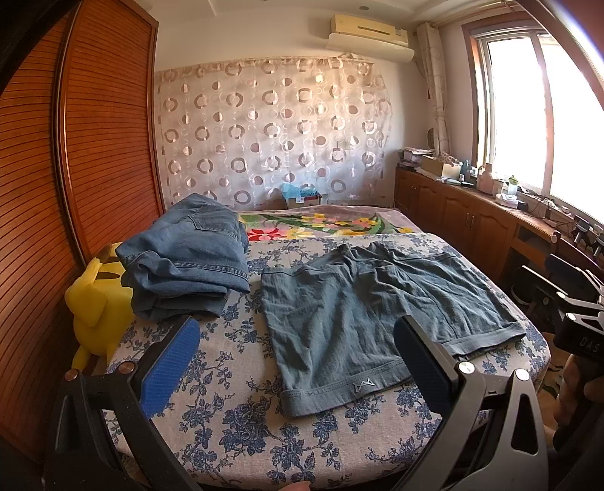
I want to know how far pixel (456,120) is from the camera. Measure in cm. 159.1 cm, roughly.
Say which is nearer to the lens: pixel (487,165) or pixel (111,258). That would be pixel (111,258).
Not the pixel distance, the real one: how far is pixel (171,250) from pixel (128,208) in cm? I'd say 87.8 cm.
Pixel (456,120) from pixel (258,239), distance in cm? I'd say 218.0 cm.
